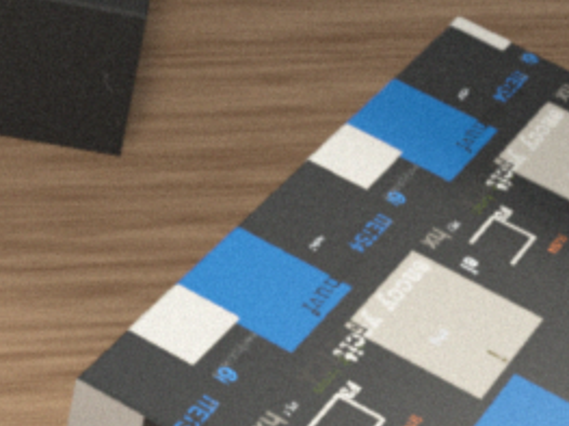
<question>What's the distance to the surface at (46,94) from the camera position?</question>
<answer>538 mm from the camera.</answer>
<question>The surface at (515,111) — depth?</question>
<answer>Looks like 491 mm.</answer>
<question>In this picture, how far from the camera is the surface at (379,150)?</question>
<answer>Somewhere near 469 mm.</answer>
<question>what is distance of the box near (414,396) to the camera</question>
<answer>It's 411 mm away.</answer>
<question>For this image, determine the depth of the surface at (319,232).</question>
<answer>That's 443 mm.</answer>
<question>Which is closest to the camera between the surface at (451,165) and the surface at (351,91)?</question>
<answer>The surface at (451,165) is nearer.</answer>
